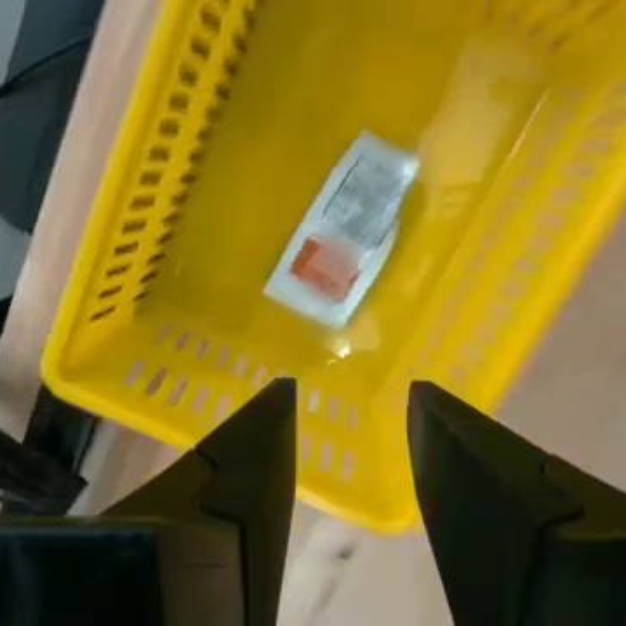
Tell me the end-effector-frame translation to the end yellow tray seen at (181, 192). In gripper coordinates, the offset from the fingertips to the end yellow tray seen at (181, 192) is 5.0 centimetres to the left, 3.2 centimetres up and 8.7 centimetres forward.
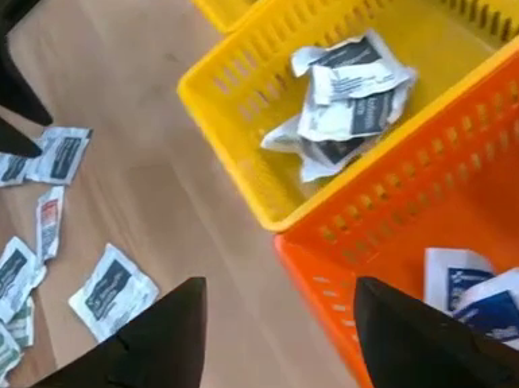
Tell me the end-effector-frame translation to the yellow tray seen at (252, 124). In gripper coordinates, the offset from the fingertips to the yellow tray seen at (252, 124) is 0.8 centimetres to the left, 1.6 centimetres up and 17.0 centimetres forward.
